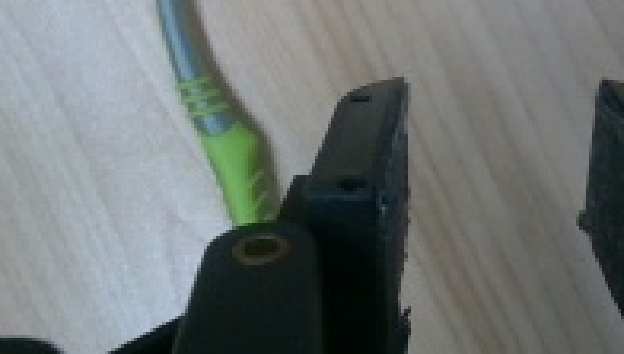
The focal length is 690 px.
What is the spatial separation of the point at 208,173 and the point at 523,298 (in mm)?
79

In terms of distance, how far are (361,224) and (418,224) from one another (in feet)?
0.29

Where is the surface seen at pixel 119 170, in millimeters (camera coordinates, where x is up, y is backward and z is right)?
(2, -170, -43)

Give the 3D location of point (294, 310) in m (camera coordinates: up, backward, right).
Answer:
(-0.012, -0.065, -0.001)

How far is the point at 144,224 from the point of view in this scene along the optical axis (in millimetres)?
170

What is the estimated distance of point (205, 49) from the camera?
0.17 m

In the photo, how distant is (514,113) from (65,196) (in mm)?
106

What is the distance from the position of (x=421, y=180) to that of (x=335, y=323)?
0.09 metres

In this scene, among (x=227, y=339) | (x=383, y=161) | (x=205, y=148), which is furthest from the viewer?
(x=205, y=148)

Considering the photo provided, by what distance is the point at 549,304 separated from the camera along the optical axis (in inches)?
6.24

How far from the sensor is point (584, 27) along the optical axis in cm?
15.8

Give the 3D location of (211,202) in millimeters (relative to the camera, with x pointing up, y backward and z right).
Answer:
(-6, -168, -22)

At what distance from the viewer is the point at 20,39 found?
173 millimetres

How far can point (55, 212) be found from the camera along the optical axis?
17.2 centimetres

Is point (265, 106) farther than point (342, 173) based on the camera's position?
Yes

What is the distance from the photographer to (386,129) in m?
0.09

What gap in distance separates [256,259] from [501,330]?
10.3 cm

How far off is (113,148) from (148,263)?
2.8cm

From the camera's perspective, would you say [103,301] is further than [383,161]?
Yes

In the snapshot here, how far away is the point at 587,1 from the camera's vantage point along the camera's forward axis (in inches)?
6.21

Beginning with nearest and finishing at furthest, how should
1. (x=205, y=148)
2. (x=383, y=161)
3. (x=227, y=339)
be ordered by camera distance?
1. (x=227, y=339)
2. (x=383, y=161)
3. (x=205, y=148)

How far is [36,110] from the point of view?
173 mm
